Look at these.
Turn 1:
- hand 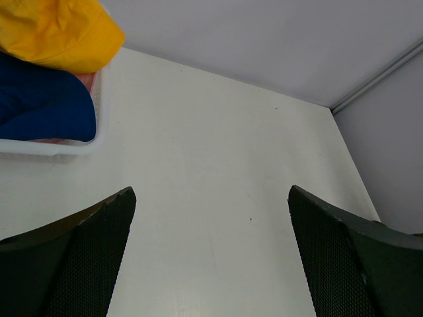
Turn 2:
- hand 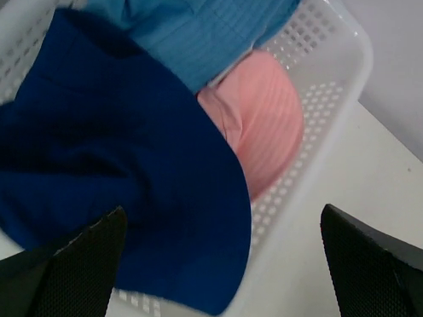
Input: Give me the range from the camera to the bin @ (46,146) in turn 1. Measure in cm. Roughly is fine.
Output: 32 cm
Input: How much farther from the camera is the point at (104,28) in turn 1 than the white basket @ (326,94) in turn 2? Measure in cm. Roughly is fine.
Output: 6 cm
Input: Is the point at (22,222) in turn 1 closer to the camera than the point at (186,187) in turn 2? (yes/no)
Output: no
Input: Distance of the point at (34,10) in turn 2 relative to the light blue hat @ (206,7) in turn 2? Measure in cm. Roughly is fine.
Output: 13 cm
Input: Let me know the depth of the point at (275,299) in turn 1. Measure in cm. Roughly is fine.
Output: 50 cm
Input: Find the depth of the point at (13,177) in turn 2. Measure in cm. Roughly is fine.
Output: 24 cm
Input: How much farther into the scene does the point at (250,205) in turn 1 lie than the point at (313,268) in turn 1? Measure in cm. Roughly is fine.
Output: 47 cm
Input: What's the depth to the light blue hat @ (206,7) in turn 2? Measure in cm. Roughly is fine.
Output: 28 cm
